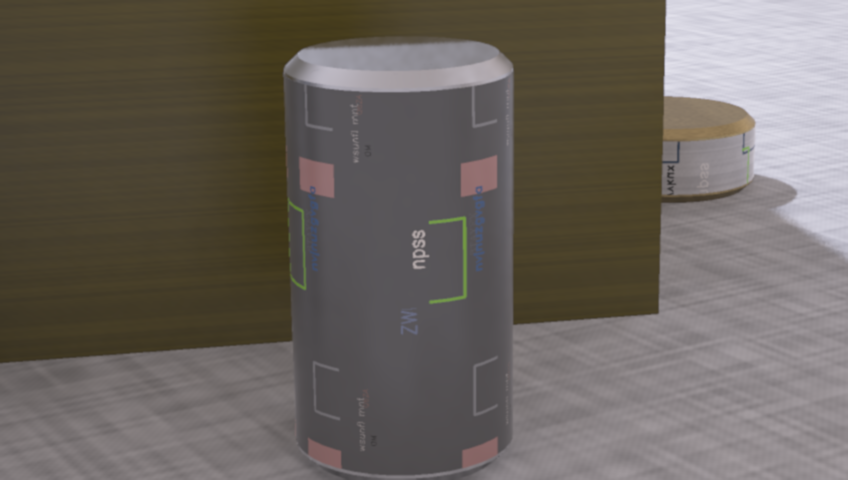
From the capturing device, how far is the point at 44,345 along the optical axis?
62.8 cm

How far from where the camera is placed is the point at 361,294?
0.50 metres

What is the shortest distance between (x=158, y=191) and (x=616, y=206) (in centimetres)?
16.6

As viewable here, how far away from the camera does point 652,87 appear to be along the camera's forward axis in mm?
647

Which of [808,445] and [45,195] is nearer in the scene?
[808,445]

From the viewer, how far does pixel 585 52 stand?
63.8 centimetres

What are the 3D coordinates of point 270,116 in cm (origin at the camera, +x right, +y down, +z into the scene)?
(-5.3, -4.3, 62.2)

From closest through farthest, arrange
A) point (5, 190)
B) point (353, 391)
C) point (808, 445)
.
point (353, 391) → point (808, 445) → point (5, 190)

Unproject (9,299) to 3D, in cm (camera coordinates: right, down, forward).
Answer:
(-14.4, 2.1, 62.2)

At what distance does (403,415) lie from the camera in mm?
510

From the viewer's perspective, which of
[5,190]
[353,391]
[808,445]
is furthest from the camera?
[5,190]

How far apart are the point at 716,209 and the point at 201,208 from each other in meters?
0.28

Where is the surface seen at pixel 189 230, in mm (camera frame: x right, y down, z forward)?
(-82, -3, 627)

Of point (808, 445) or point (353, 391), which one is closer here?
point (353, 391)

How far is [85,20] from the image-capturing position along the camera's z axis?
60.1 centimetres

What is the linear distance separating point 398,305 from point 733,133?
1.192 feet

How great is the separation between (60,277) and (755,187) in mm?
369

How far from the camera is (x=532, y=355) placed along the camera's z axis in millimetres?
628

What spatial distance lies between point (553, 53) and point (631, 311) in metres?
0.10

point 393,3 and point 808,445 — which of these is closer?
point 808,445

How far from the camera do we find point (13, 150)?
0.61m

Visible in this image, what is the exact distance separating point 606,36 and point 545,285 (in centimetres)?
9.4

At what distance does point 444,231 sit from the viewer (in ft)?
1.63
